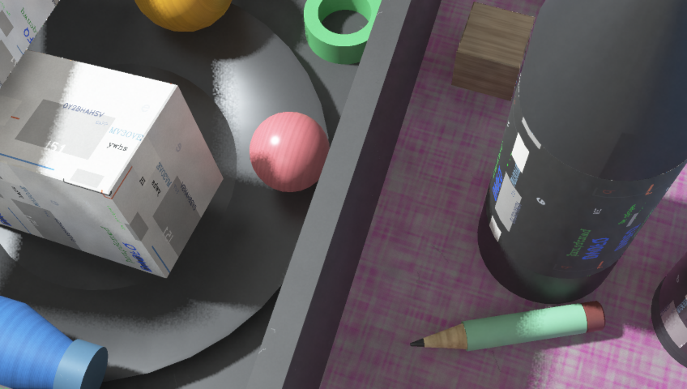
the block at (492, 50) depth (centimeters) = 51
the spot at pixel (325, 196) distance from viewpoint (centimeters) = 38
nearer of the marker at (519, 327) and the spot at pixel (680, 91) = spot at pixel (680, 91)
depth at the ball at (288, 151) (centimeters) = 47
